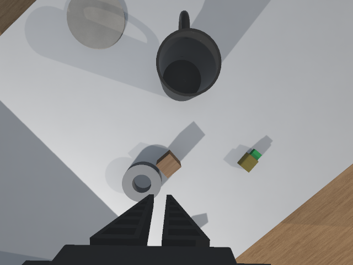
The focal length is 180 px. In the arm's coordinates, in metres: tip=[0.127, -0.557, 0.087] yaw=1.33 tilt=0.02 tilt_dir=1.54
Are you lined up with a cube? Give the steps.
Cube: at (168, 164)
Spot straight below the gripper: (164, 160)
Gap right in the image: about 0.007 m
Gap up in the image: about -0.006 m
Image right, in the arm's axes = (cos(yaw), sin(yaw)) = (cos(1.33), sin(1.33)) = (0.238, 0.971)
Image up, in the arm's axes = (-sin(yaw), cos(yaw)) = (-0.971, 0.238)
Move = gap right * image right + gap up * image up = 0.007 * (0.238, 0.971) + (-0.006) * (-0.971, 0.238) = (0.007, 0.005) m
New position = tip + move = (0.127, -0.557) + (0.007, 0.005) = (0.134, -0.552) m
Distance to move = sqrt(0.007^2 + 0.005^2) = 0.009 m
Lined up (within 0.02 m)? 0.009 < 0.02, so yes
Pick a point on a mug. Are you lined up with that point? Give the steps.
Mug: at (187, 62)
Spot straight below the gripper: (164, 160)
Gap right in the image: about 0.034 m
Gap up in the image: about 0.160 m
Image right, in the arm's axes = (cos(yaw), sin(yaw)) = (cos(1.33), sin(1.33)) = (0.238, 0.971)
Image up, in the arm's axes = (-sin(yaw), cos(yaw)) = (-0.971, 0.238)
Move = gap right * image right + gap up * image up = 0.034 * (0.238, 0.971) + 0.160 * (-0.971, 0.238) = (-0.147, 0.071) m
New position = tip + move = (0.127, -0.557) + (-0.147, 0.071) = (-0.020, -0.486) m
Distance to move = sqrt((-0.147)^2 + 0.071^2) = 0.163 m
Lined up (within 0.02 m)? 0.163 >= 0.02, so no
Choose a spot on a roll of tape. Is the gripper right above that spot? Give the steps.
Roll of tape: at (136, 190)
Spot straight below the gripper: (164, 160)
Gap right in the image: about -0.046 m
Gap up in the image: about -0.058 m
Image right, in the arm's axes = (cos(yaw), sin(yaw)) = (cos(1.33), sin(1.33)) = (0.238, 0.971)
Image up, in the arm's axes = (-sin(yaw), cos(yaw)) = (-0.971, 0.238)
Move = gap right * image right + gap up * image up = -0.046 * (0.238, 0.971) + (-0.058) * (-0.971, 0.238) = (0.045, -0.058) m
New position = tip + move = (0.127, -0.557) + (0.045, -0.058) = (0.172, -0.615) m
Distance to move = sqrt(0.045^2 + (-0.058)^2) = 0.073 m
Lined up (within 0.02 m)? 0.073 >= 0.02, so no
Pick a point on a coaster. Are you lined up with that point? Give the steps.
Coaster: at (95, 22)
Spot straight below the gripper: (164, 160)
Gap right in the image: about -0.111 m
Gap up in the image: about 0.214 m
Image right, in the arm's axes = (cos(yaw), sin(yaw)) = (cos(1.33), sin(1.33)) = (0.238, 0.971)
Image up, in the arm's axes = (-sin(yaw), cos(yaw)) = (-0.971, 0.238)
Move = gap right * image right + gap up * image up = -0.111 * (0.238, 0.971) + 0.214 * (-0.971, 0.238) = (-0.234, -0.057) m
New position = tip + move = (0.127, -0.557) + (-0.234, -0.057) = (-0.107, -0.614) m
Distance to move = sqrt((-0.234)^2 + (-0.057)^2) = 0.241 m
Lined up (within 0.02 m)? 0.241 >= 0.02, so no
